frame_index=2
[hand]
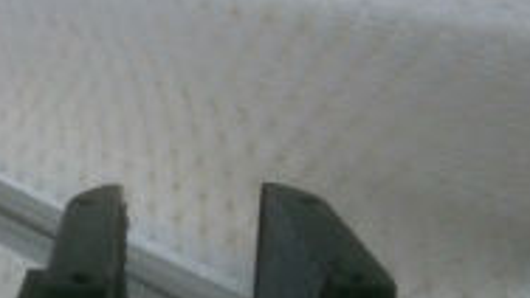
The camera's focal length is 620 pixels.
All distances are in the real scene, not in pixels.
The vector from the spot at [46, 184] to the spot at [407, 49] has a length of 9.7 centimetres.
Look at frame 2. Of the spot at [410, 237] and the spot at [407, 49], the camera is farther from the spot at [407, 49].
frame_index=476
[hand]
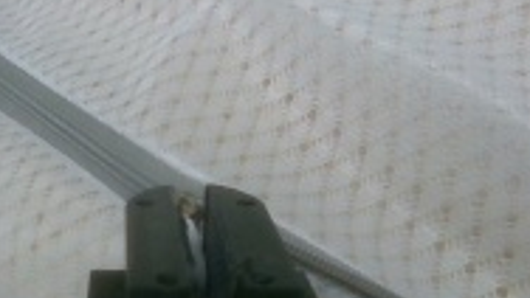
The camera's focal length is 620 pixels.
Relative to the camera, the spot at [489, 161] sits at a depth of 14.5 centimetres.
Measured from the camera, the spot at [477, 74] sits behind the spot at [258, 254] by 7.1 centimetres.
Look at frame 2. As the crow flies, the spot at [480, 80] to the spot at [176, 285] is 8.1 centimetres.
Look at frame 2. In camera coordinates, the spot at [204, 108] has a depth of 16.0 centimetres.
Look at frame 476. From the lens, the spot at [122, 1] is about 18.5 centimetres away.
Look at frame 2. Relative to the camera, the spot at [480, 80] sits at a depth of 14.4 centimetres.
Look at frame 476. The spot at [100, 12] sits 18.7 centimetres from the camera.
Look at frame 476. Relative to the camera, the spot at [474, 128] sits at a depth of 14.8 centimetres.
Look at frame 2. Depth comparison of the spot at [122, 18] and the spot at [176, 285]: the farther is the spot at [122, 18].
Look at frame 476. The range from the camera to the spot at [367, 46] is 16.0 centimetres.
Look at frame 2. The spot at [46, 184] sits 16.2 centimetres from the camera.
